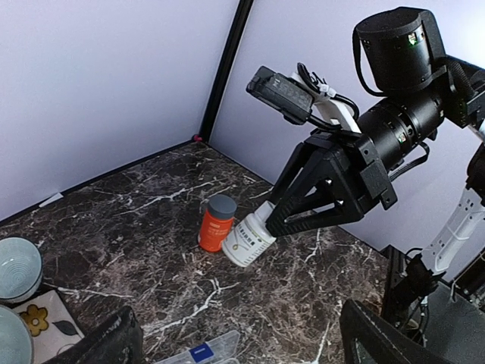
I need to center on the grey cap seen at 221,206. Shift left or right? left
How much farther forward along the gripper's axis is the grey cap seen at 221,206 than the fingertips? 33.5 centimetres
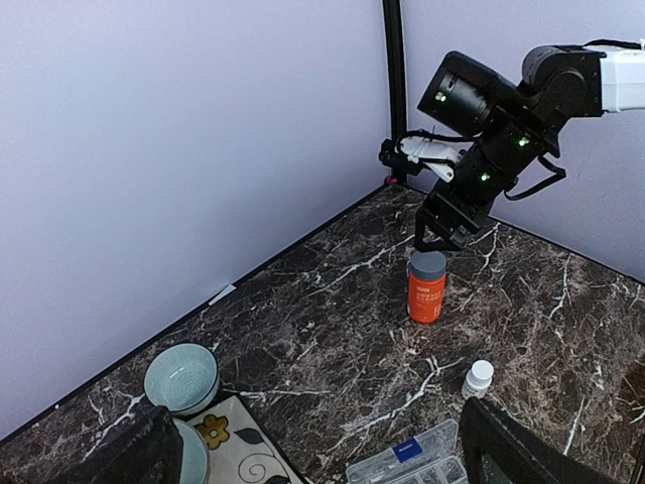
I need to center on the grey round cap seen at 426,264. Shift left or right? right
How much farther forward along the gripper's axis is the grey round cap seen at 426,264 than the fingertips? 34.5 centimetres
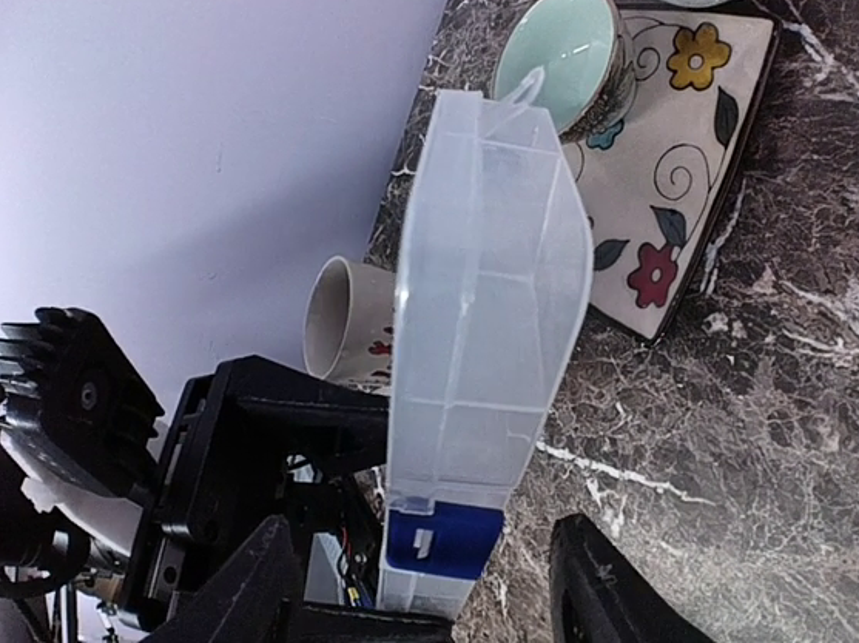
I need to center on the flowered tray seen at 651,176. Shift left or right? right
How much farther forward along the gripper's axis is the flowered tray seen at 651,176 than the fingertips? 24.2 centimetres
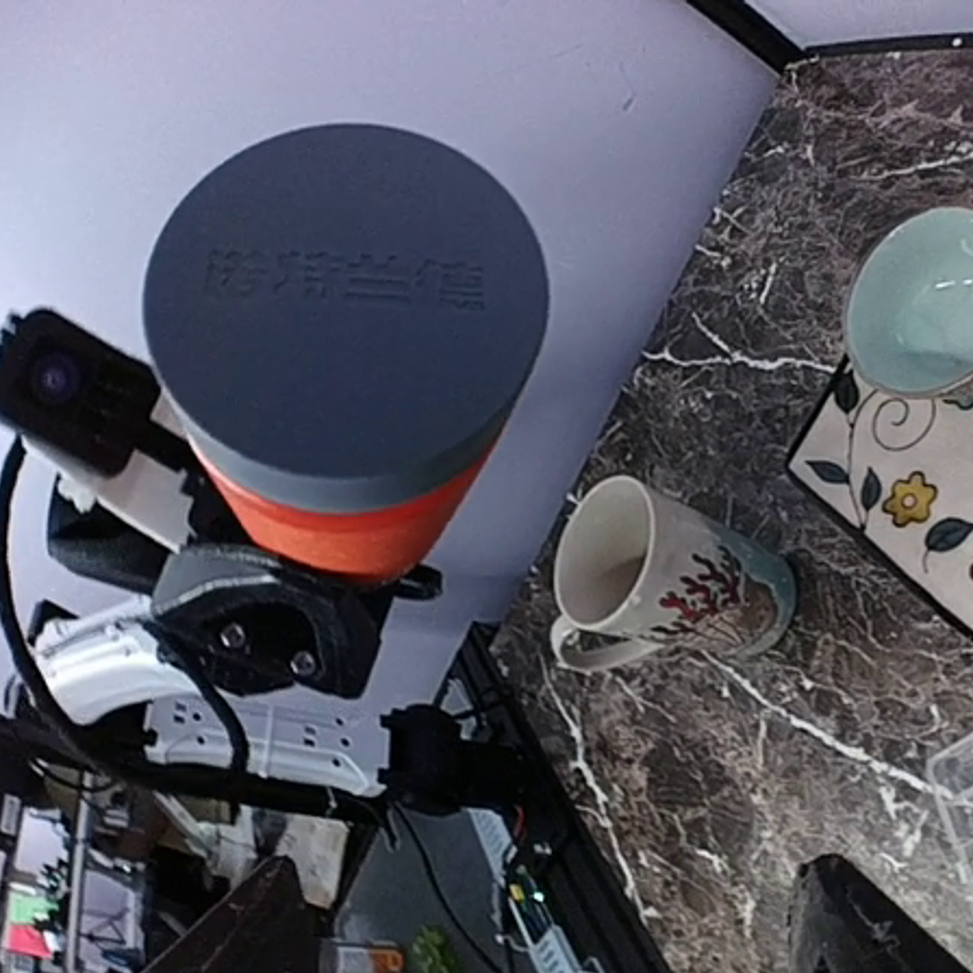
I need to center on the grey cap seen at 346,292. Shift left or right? left
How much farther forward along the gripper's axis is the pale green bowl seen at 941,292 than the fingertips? 33.8 centimetres
